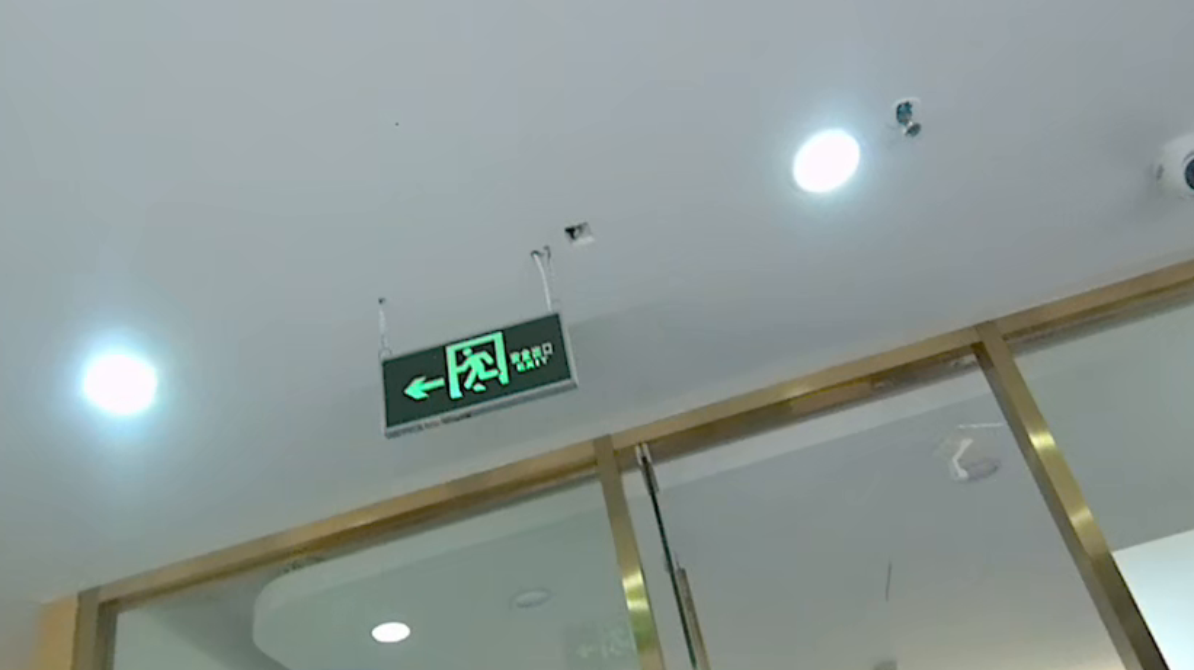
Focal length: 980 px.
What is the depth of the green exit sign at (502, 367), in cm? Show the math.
Real size ≈ 39.5 cm
Endpoints: (384, 398), (567, 350)
Apparent size = √((567 − 384)² + (398 − 350)²) = 189 px
Depth = focal length × real size ÷ apparent size = 980 × 39.5 ÷ 189 = 204.8 cm
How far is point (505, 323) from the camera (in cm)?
206.1
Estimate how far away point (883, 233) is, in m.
2.09
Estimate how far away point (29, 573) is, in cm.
234.5
